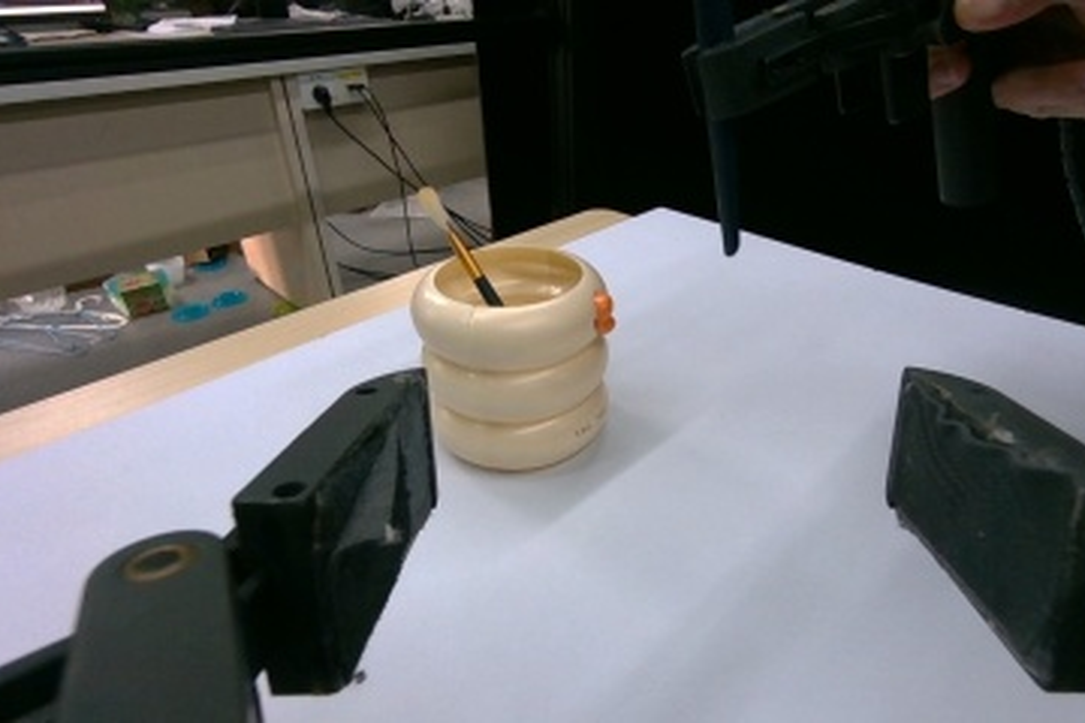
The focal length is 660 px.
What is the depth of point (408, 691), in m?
0.253
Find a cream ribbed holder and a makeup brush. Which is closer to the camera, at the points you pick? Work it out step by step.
Cream ribbed holder: at (516, 353), depth ≈ 31.4 cm
Makeup brush: at (426, 194), depth ≈ 35.1 cm
Comparison: 31.4 < 35.1
Closer: cream ribbed holder
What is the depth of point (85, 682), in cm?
4.5
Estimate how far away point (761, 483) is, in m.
0.354
